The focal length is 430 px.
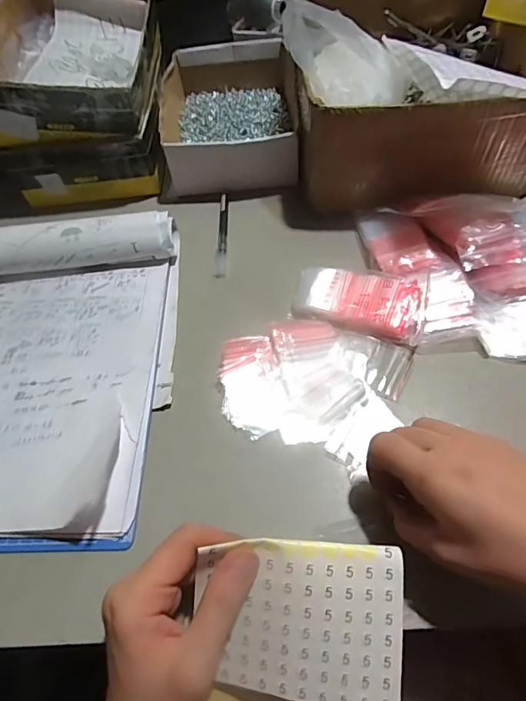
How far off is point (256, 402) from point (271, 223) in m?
0.239

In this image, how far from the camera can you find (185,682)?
22.2cm

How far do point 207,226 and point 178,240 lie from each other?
4.1 cm

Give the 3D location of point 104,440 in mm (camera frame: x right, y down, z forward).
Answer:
(-132, 75, 360)

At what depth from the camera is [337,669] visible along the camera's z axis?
0.827 feet

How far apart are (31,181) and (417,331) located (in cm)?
49.5

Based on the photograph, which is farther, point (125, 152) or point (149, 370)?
point (125, 152)

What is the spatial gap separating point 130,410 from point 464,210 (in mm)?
365

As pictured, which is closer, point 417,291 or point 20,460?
point 20,460

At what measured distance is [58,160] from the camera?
515 mm

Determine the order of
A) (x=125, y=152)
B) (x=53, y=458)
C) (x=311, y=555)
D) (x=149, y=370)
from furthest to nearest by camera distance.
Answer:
(x=125, y=152)
(x=149, y=370)
(x=53, y=458)
(x=311, y=555)

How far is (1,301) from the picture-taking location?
46.0 centimetres

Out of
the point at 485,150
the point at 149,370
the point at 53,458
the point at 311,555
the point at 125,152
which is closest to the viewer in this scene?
the point at 311,555

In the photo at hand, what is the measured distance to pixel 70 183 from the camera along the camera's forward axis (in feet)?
1.761

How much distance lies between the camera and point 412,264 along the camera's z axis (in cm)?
42.0

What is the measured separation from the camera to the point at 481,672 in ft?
1.170

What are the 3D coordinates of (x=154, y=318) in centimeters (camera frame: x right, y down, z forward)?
(-10.8, -3.2, 43.0)

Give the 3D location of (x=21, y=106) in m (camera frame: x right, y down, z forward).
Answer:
(-0.260, -0.262, 0.466)

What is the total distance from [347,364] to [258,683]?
0.776 ft

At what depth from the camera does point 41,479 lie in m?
0.346

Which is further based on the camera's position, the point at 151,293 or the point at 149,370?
the point at 151,293

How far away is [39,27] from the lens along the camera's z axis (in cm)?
59.6

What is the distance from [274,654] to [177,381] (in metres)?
0.221
